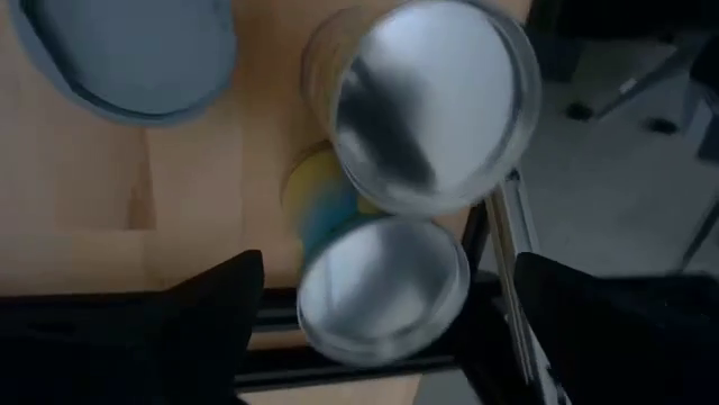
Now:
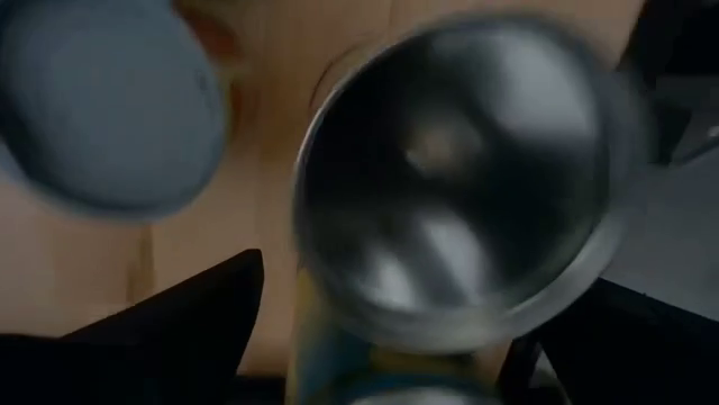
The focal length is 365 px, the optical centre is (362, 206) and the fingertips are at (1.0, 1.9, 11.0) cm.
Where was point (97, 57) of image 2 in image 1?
out of view
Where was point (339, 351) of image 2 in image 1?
[335, 212]
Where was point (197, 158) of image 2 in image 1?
[212, 72]
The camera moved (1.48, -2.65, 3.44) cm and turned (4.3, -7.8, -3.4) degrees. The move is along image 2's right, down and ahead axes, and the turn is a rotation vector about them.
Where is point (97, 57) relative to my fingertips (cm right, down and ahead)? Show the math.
Match in image 1: out of view, so can't triangulate
Estimated depth ~ 9.3 cm
Right of the camera = (x - centre x) * depth / focal length = (97 - 362) * 9.3 / 365 = -6.8 cm
Down from the camera = (y - centre y) * depth / focal length = (57 - 206) * 9.3 / 365 = -3.8 cm
From the fingertips = (right, down, depth) - fingertips = (-6.8, -3.8, 9.3) - (1.0, 1.9, 11.0) = (-7.8, -5.7, -1.7) cm
If I closed now, would that point be between the fingertips? no
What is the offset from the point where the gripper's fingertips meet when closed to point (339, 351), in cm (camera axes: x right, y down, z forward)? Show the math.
Match in image 1: (335, 212)
Lens distortion: small
Without the rotation = (335, 212) rotated by (-4.3, 7.8, 3.4) degrees = (384, 239)
Disparity in y = 239 - 351 = -112 px
Pixels from centre = 239 - 206 = 33 px
Depth = (focal length * move down - pixels from centre * move ahead) / disparity = (365 * (-2.65) - 33 * 3.44) / (-112) = (-967.25 - 113.52) / (-112) = -1080.77 / (-112) = 9.6 cm
Right of the camera = (x - centre x) * depth / focal length = (339 - 362) * 9.6 / 365 = -0.6 cm
Down from the camera = (y - centre y) * depth / focal length = (351 - 206) * 9.6 / 365 = 3.8 cm
From the fingertips = (right, down, depth) - fingertips = (-0.6, 3.8, 9.6) - (1.0, 1.9, 11.0) = (-1.6, 1.9, -1.4) cm
If I closed now, would that point be between the fingertips? maybe
